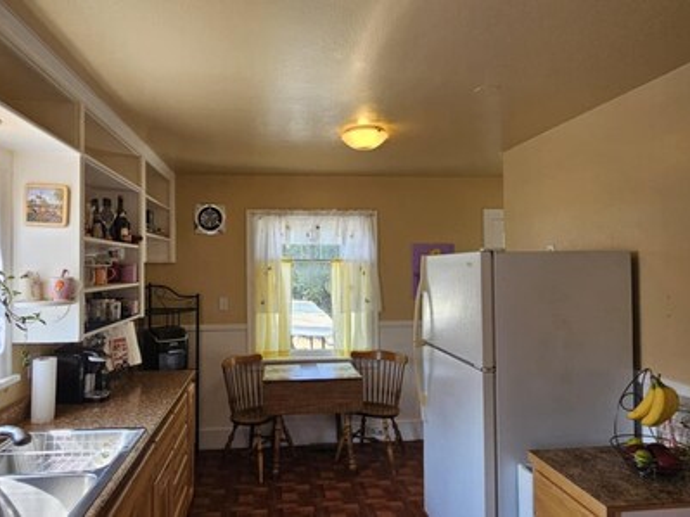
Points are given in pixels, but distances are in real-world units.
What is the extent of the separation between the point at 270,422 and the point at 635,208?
9.68ft

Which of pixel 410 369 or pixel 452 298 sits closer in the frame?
pixel 452 298

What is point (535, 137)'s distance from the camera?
2940 mm

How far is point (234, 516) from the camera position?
289 cm

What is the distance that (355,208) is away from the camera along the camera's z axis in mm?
4235

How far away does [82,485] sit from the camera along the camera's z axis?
1525mm

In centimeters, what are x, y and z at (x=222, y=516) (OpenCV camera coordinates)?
(-72, 151, 289)

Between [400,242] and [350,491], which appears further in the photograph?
[400,242]

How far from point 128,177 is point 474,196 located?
2.89m

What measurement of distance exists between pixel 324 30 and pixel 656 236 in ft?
5.16

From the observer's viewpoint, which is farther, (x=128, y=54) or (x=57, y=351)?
(x=57, y=351)

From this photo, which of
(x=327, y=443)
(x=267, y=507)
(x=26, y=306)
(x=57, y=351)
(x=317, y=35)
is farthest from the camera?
(x=327, y=443)

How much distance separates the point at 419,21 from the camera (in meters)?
1.52

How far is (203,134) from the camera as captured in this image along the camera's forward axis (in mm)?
2780

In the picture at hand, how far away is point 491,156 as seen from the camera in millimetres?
3588

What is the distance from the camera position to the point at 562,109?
8.02 feet

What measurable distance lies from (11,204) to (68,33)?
0.86 meters

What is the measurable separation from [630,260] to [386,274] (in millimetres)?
2231

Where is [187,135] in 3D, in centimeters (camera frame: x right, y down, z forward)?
(-90, -70, 281)

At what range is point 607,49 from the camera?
1776 mm

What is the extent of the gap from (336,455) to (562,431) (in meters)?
2.08

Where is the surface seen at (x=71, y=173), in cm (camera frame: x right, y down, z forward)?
(-112, -35, 198)

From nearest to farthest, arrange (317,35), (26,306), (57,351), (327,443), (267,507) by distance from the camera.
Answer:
1. (317,35)
2. (26,306)
3. (57,351)
4. (267,507)
5. (327,443)
